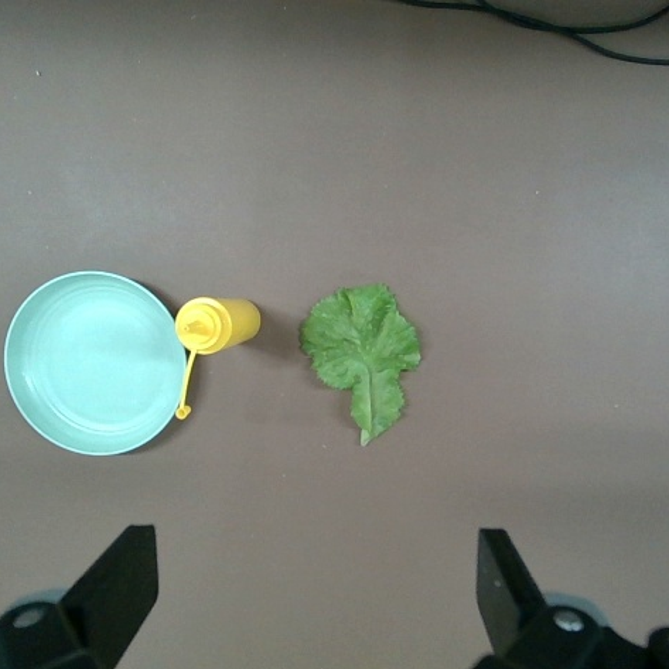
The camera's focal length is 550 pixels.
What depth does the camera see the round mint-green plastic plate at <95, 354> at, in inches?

~23.6 inches

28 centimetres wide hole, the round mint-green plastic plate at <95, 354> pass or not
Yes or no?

yes

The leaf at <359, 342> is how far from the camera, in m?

~0.582 metres

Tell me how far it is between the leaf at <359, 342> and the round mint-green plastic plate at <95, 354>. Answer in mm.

~291 millimetres

